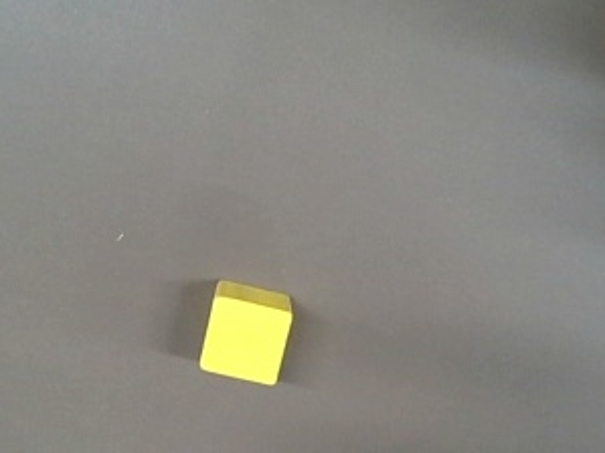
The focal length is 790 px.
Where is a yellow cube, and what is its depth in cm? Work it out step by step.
Location: (249, 320)
Opposite edges: (210, 324), (287, 341)
Apparent span = sqrt((287 - 210)^2 + (341 - 324)^2) = 79 px
True span: about 4.9 cm
Distance = focal length * true span / apparent span = 790 * 4.9 / 79 = 49.0 cm
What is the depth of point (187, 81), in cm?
49.8
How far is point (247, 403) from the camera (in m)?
0.55
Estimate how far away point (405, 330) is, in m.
0.54
